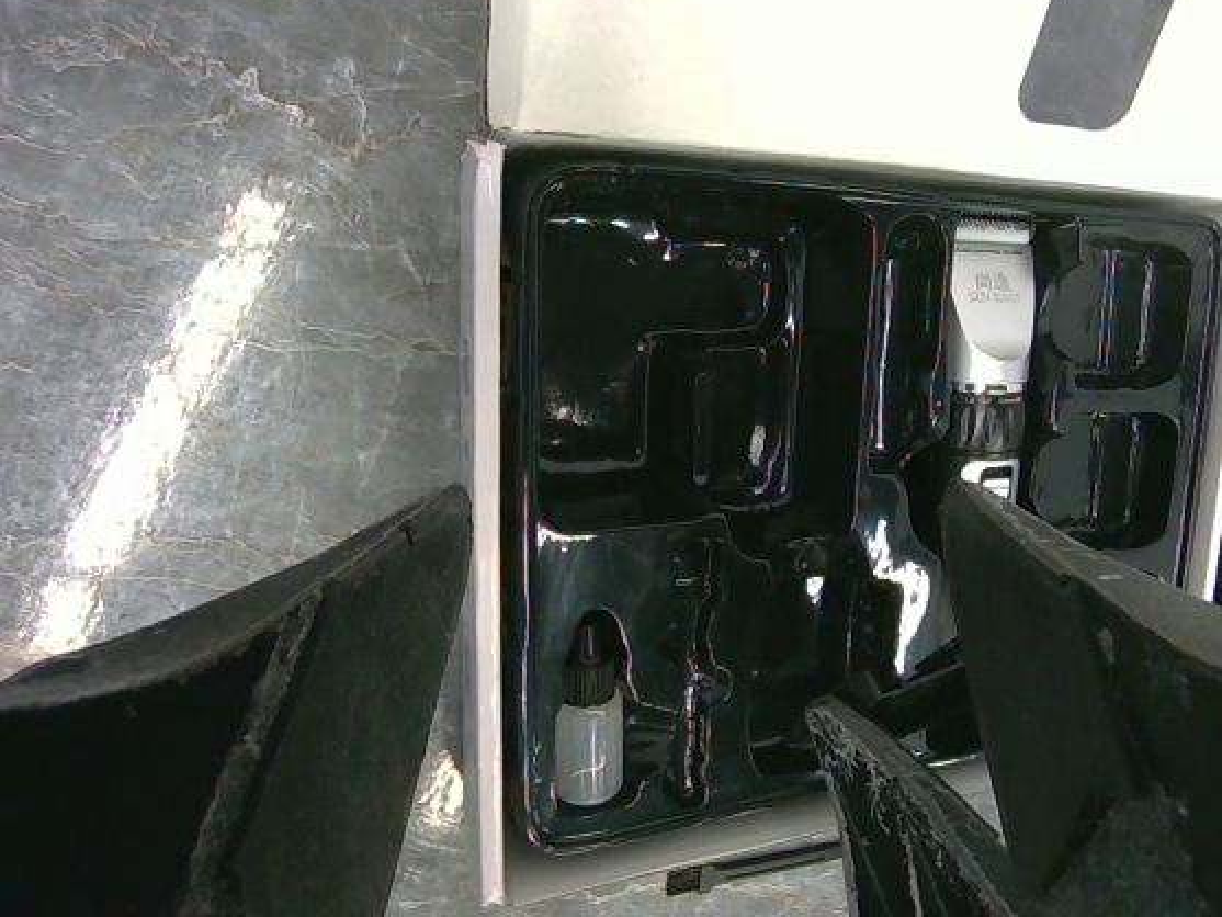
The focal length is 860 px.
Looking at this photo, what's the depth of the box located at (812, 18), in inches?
8 inches

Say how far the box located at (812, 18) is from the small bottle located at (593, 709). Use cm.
19 centimeters

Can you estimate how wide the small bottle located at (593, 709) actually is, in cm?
2 centimeters

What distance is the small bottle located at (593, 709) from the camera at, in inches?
10 inches

